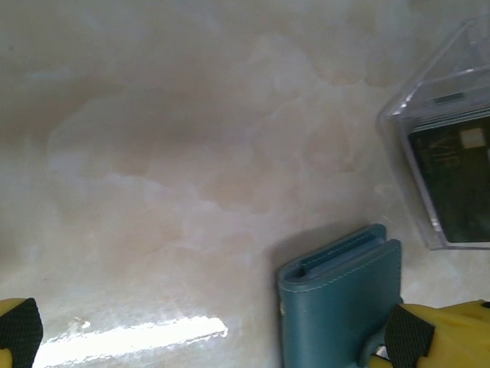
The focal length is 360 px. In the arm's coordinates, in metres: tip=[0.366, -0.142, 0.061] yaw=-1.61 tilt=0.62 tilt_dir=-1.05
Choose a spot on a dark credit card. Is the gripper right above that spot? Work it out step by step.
Dark credit card: pixel (462, 182)
Where the gripper would land: (149, 265)
Offset right in the image ≈ 0.160 m
Offset up in the image ≈ 0.026 m
Image right, in the arm's axes = (cos(yaw), sin(yaw)) = (cos(-1.61), sin(-1.61)) = (-0.039, -0.999)
Image up, in the arm's axes = (-sin(yaw), cos(yaw)) = (0.999, -0.039)
Move = offset right · image right + offset up · image up = 0.160 · (-0.039, -0.999) + 0.026 · (0.999, -0.039) = (0.020, -0.161) m
New position = tip + move = (0.366, -0.142) + (0.020, -0.161) = (0.386, -0.303) m
Length of the move = √(0.020² + (-0.161)²) = 0.162 m
Lined up (within 0.02 m)? 0.162 ≥ 0.02, so no
